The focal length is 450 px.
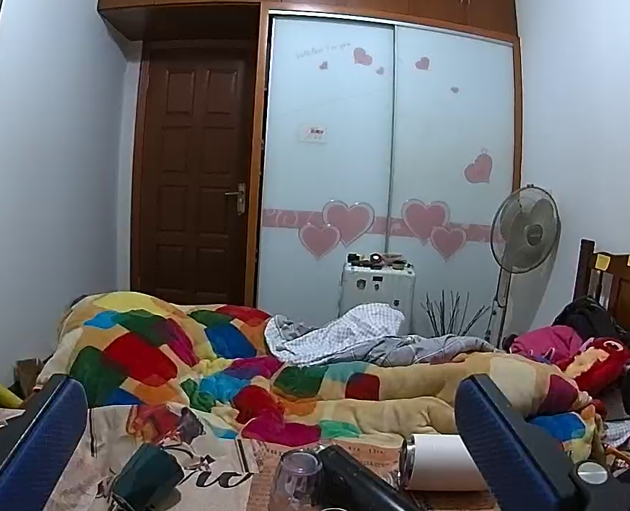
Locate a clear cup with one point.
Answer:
(293,491)

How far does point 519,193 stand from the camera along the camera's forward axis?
6.410 feet

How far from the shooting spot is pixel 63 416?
0.095 metres

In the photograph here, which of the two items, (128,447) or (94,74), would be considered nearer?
(128,447)

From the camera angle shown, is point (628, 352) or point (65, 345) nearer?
point (65, 345)

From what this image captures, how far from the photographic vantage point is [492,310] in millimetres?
2247

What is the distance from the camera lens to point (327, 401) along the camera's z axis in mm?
989

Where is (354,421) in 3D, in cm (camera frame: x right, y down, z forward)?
(9.1, 36.2, 91.9)

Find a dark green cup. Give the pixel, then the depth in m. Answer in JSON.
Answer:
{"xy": [139, 474], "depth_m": 0.480}

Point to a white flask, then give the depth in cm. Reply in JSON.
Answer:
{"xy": [439, 463], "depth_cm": 53.8}

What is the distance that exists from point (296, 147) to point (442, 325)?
1.308 meters

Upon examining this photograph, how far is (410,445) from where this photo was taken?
56.3cm

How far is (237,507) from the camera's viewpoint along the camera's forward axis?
517mm

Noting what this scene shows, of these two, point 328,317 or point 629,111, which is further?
point 328,317

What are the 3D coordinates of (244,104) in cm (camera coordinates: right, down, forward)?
(-47.4, -104.1, 291.2)

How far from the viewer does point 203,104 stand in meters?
2.904

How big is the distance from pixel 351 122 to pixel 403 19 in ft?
2.345

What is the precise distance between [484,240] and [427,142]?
25.88 inches

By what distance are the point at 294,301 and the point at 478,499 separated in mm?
1979

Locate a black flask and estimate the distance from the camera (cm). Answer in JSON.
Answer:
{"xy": [374, 499], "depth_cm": 48.0}

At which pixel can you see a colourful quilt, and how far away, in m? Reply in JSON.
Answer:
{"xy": [270, 380], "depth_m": 1.080}

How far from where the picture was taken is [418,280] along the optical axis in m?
2.483
